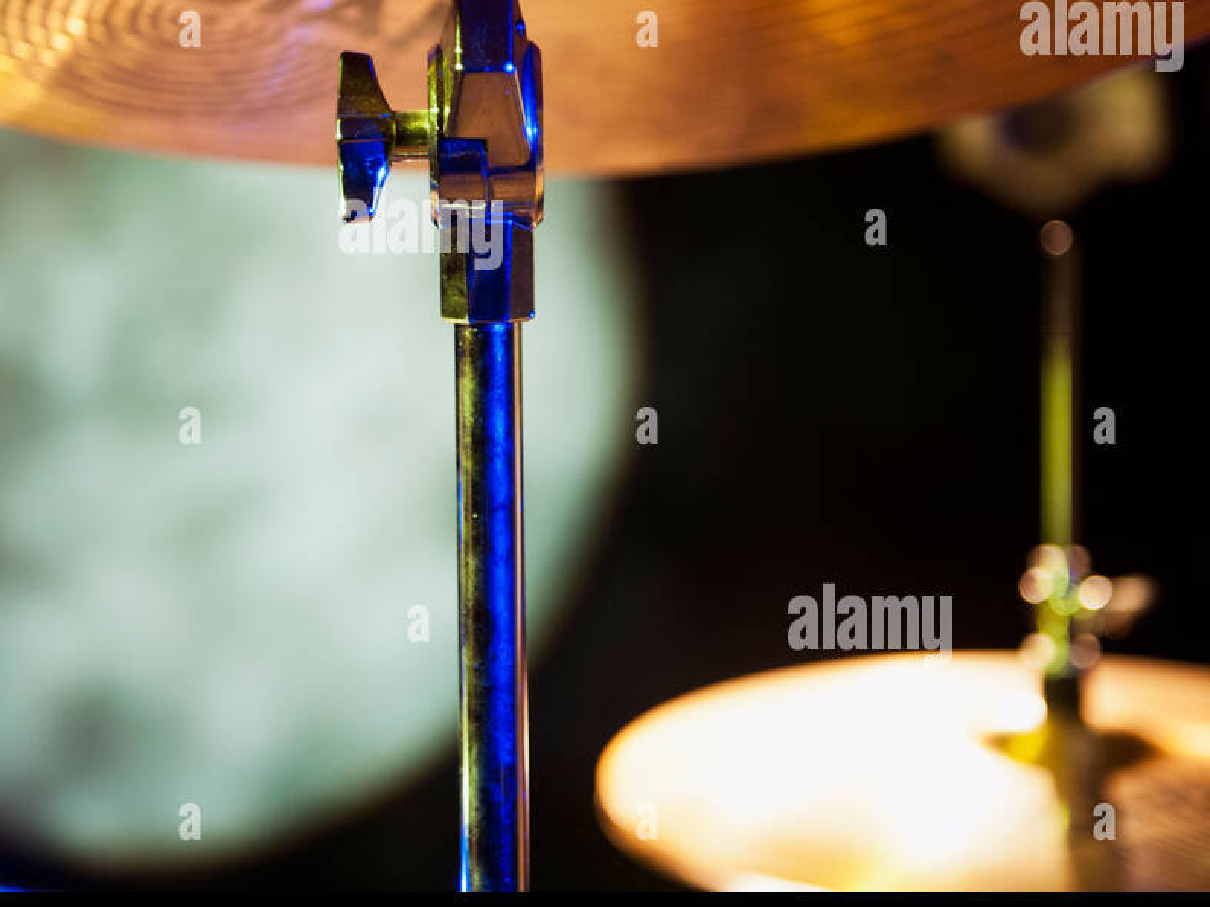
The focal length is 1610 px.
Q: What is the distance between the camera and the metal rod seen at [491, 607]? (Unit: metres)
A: 0.485 m.
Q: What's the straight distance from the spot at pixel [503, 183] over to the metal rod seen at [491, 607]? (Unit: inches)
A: 5.0 in.
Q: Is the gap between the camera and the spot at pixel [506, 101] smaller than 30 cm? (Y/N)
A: N.
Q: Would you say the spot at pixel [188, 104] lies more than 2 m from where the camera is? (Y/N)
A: N.
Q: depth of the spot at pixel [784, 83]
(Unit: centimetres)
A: 68.5 cm.
